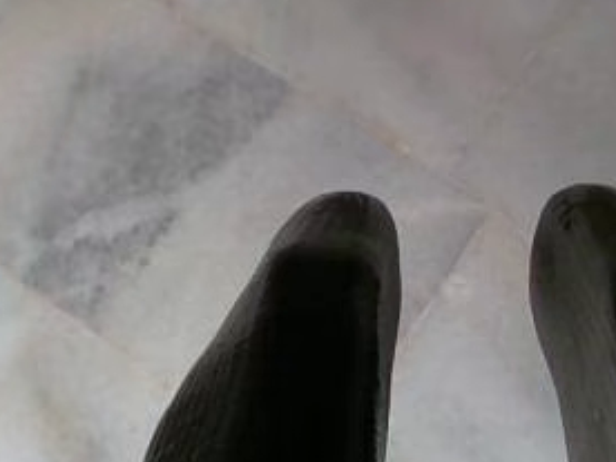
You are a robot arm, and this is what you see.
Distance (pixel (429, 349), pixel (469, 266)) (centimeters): 6.7
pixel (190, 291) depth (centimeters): 71.4
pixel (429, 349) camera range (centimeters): 66.2
